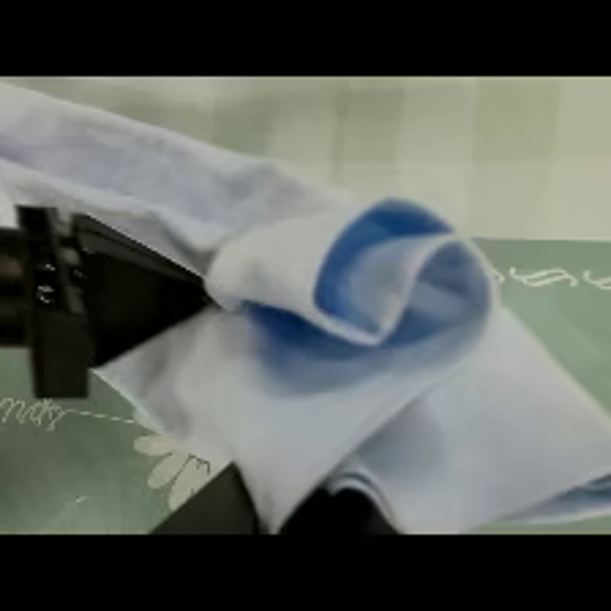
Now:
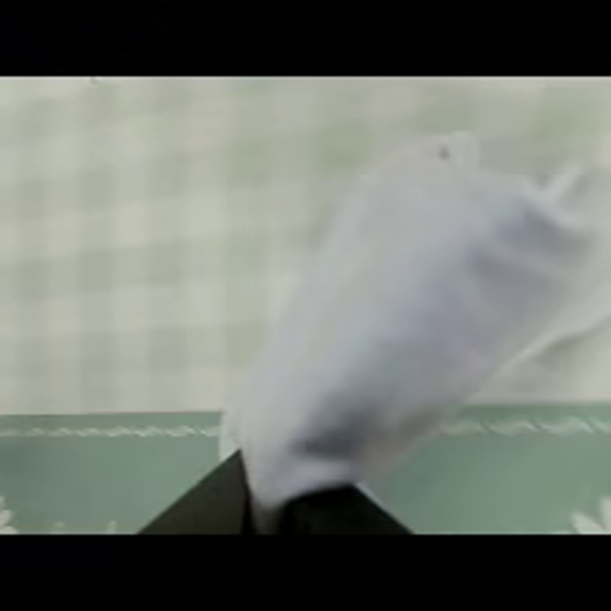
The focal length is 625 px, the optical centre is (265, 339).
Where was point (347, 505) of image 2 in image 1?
on the gripper
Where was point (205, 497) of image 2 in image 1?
on the gripper
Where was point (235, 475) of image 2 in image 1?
on the gripper
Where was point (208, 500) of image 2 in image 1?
on the gripper
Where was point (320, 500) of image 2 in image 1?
on the gripper
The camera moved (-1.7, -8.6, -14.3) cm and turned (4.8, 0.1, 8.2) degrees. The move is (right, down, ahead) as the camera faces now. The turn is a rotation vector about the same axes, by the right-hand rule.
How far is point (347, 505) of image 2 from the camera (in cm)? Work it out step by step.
Match in image 1: it moves with the camera, so can't triangulate
Depth by eye: about 14.5 cm
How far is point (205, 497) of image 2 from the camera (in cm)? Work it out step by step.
Match in image 1: it moves with the camera, so can't triangulate
Depth by eye: about 14.9 cm
